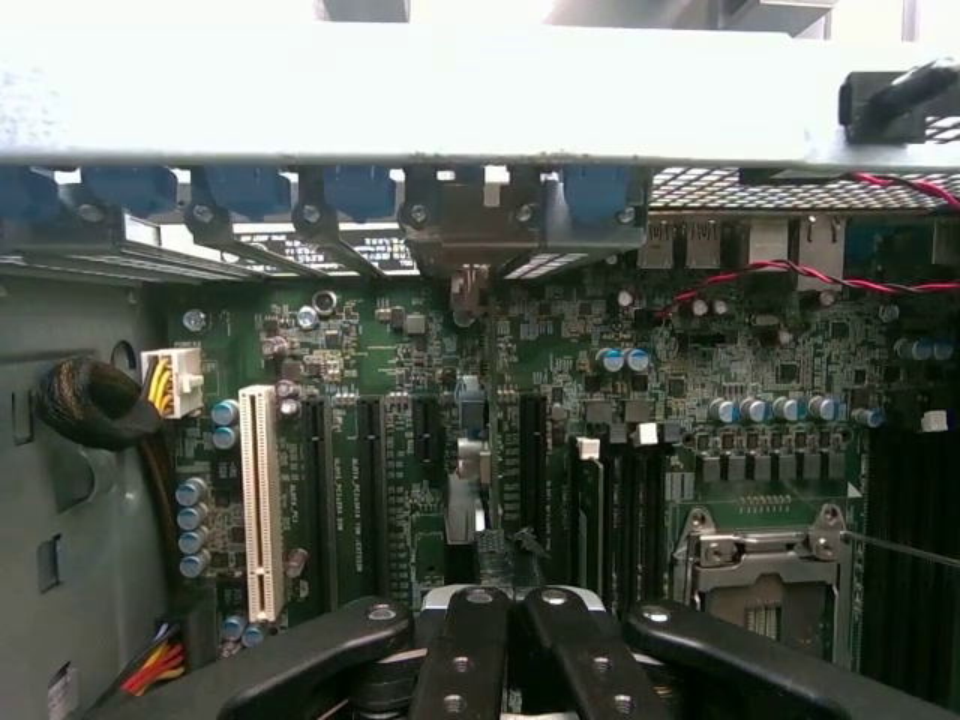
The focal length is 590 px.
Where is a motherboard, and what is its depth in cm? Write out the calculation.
Position in the image: (651, 426)
Edges: (178, 434), (868, 446)
Size in pixels = √((868 − 178)² + (446 − 434)²) = 690 px
Real size ≈ 27.3 cm
Distance = focal length × real size / size in pixels = 590 × 27.3 / 690 = 23.3 cm
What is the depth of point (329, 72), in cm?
7.1
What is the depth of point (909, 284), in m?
0.236
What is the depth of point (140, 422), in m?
0.175
